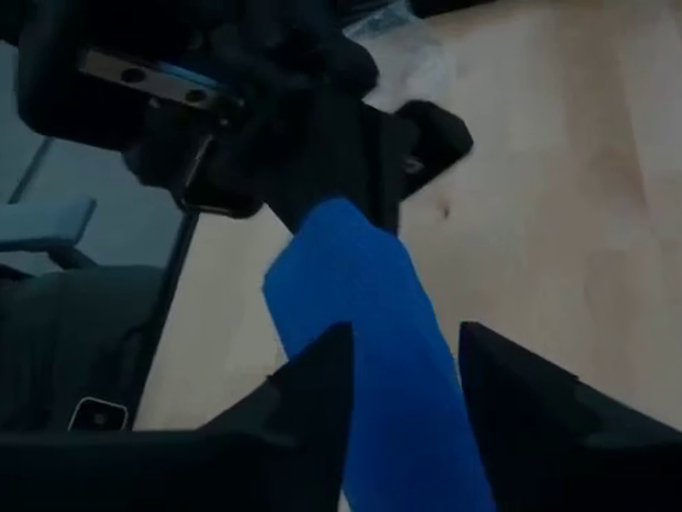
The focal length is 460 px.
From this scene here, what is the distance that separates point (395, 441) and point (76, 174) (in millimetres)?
2289

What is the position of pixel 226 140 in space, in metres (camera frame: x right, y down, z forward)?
(-0.042, -0.042, 0.171)

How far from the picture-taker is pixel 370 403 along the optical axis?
120 mm

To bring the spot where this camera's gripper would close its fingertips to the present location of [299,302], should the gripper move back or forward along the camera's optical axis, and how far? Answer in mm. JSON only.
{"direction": "forward", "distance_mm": 33}

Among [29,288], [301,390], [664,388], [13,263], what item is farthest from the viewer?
[13,263]

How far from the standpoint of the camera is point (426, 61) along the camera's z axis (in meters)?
0.44

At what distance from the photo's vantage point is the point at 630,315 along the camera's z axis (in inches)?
10.46

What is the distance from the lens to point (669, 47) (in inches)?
13.42

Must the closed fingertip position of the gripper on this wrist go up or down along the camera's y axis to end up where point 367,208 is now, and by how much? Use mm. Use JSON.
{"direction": "up", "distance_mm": 35}

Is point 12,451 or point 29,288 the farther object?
point 29,288

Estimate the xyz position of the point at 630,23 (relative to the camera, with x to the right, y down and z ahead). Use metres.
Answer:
(0.239, -0.192, 0.366)

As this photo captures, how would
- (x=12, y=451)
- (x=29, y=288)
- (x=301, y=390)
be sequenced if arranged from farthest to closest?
(x=29, y=288)
(x=301, y=390)
(x=12, y=451)

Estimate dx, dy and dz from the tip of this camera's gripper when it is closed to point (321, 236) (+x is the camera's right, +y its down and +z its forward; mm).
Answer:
(-22, -25, 32)

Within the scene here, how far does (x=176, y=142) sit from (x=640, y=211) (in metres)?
0.28

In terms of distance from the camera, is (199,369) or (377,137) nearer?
(377,137)

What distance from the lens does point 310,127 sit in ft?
0.52

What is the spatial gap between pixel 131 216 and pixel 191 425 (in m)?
1.57

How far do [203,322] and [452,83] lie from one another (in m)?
0.30

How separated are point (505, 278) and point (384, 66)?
0.26 meters

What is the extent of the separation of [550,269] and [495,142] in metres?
0.12

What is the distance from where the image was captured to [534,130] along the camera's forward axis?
35.4 centimetres

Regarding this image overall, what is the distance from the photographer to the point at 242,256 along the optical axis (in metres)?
0.41

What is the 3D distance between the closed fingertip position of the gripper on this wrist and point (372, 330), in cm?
1.8

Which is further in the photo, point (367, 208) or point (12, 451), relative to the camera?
point (367, 208)

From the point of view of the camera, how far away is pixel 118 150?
157mm

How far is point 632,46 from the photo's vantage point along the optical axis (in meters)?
0.35

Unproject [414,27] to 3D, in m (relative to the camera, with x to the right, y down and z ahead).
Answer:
(0.074, -0.230, 0.461)
